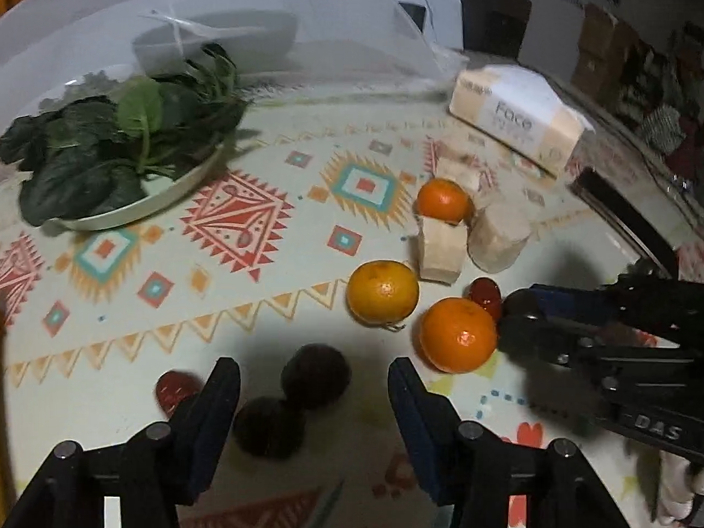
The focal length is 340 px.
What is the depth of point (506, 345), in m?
0.155
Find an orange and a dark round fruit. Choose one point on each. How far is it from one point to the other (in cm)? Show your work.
Orange: at (458, 334), depth ≈ 13.3 cm
Dark round fruit: at (315, 376), depth ≈ 12.7 cm
Offset in the image plane ≈ 6.2 cm
Depth offset = 13.3 - 12.7 = 0.6 cm
Distance = sqrt(offset in the image plane^2 + depth offset^2) = sqrt(6.2^2 + 0.6^2) = 6.2 cm
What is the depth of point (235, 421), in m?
0.120
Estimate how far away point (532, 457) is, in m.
0.063
